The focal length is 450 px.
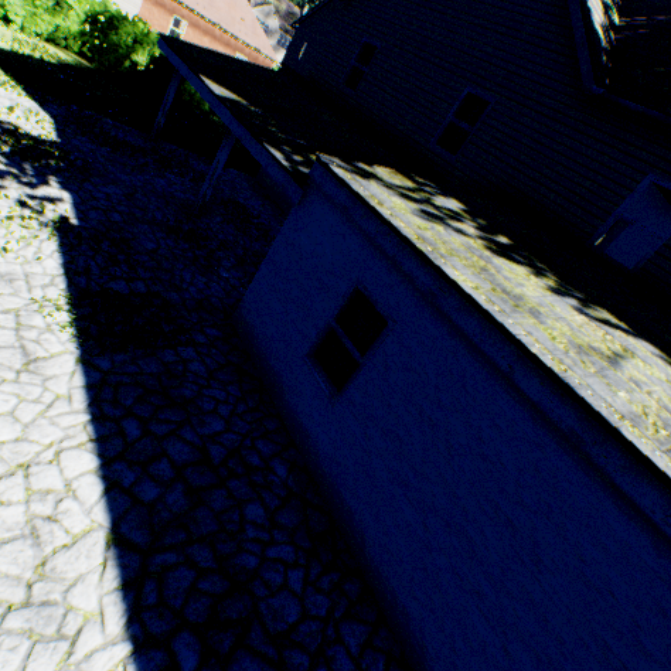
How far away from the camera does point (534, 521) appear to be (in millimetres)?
4393

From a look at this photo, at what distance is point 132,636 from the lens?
389 cm

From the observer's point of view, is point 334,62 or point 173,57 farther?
point 334,62

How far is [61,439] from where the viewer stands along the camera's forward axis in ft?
16.0

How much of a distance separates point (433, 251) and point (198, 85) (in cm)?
863

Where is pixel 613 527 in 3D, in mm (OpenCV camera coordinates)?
(2307, 1590, 3947)

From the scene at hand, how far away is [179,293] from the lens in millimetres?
8367

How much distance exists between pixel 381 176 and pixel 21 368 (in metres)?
5.87

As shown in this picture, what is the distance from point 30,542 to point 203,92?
400 inches

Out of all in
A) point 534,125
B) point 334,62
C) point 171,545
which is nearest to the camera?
point 171,545

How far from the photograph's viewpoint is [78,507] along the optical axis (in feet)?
14.5

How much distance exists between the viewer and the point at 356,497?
5966 mm

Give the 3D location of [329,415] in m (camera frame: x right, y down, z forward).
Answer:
(-0.10, 1.12, 6.47)

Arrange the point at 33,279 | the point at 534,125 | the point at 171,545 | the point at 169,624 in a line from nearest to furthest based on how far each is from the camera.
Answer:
the point at 169,624, the point at 171,545, the point at 33,279, the point at 534,125

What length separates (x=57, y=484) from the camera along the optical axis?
448cm

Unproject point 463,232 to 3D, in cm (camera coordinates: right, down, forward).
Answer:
(185, -150, 664)

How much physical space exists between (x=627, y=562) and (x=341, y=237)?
193 inches

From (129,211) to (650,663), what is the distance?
35.2 feet

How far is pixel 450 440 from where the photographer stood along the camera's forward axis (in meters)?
5.08

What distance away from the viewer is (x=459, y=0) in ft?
38.5

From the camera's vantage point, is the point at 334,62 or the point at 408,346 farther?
the point at 334,62

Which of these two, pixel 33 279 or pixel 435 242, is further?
pixel 33 279

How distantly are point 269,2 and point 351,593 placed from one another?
91677 millimetres
